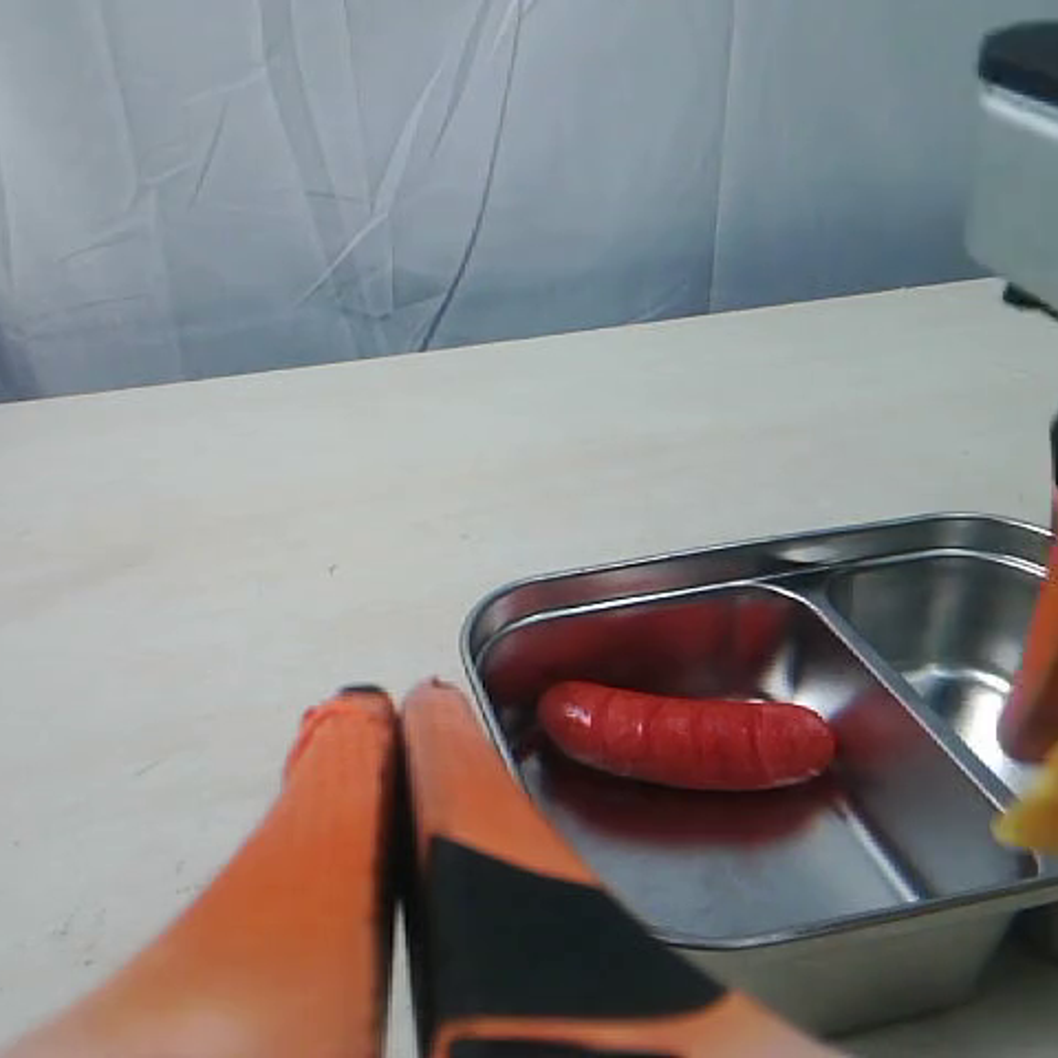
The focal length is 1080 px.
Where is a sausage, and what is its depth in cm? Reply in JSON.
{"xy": [699, 743], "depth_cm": 34.9}
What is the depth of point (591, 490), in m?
0.536
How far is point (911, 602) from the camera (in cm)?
39.3
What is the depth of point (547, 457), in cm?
56.9
